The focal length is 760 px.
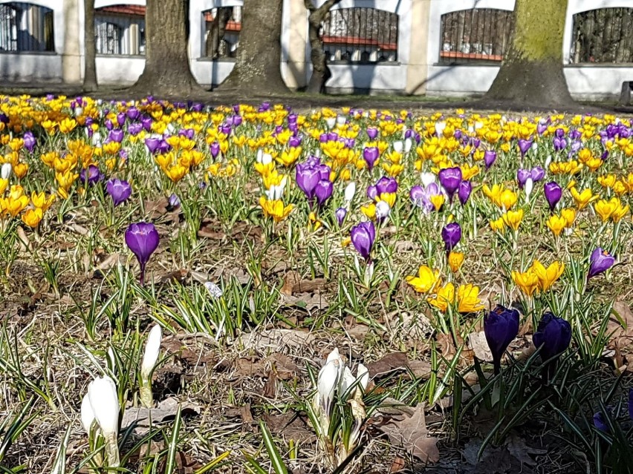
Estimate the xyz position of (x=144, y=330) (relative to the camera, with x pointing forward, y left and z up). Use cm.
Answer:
(192, 44, -24)

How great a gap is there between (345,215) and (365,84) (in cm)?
2241

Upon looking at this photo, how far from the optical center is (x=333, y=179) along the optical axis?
2955 mm

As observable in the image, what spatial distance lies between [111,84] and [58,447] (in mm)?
25112

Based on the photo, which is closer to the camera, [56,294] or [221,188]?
[56,294]

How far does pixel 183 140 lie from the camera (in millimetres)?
3516

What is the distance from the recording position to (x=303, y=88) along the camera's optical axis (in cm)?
2370

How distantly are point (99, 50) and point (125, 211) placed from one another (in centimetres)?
3223

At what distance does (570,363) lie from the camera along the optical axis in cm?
163

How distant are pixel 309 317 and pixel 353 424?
72 cm

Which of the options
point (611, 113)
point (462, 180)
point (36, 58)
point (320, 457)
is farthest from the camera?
point (36, 58)

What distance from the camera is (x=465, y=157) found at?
4547 millimetres

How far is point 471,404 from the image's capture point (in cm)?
142

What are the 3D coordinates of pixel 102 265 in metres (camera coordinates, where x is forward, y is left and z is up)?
(2.44, 0.69, -0.09)

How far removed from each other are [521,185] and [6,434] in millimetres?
2490

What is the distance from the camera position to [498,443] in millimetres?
1398

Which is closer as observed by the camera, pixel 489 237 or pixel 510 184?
pixel 489 237

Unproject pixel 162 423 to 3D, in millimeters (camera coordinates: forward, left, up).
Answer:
(1480, 301, -365)

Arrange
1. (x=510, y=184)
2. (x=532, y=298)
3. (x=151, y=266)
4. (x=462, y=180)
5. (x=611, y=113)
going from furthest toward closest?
(x=611, y=113) > (x=510, y=184) > (x=462, y=180) > (x=151, y=266) > (x=532, y=298)

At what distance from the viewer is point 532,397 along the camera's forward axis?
1.36 metres

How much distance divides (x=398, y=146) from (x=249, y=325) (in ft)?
7.63

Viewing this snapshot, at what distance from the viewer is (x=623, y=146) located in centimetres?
415

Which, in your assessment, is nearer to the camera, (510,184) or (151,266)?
(151,266)
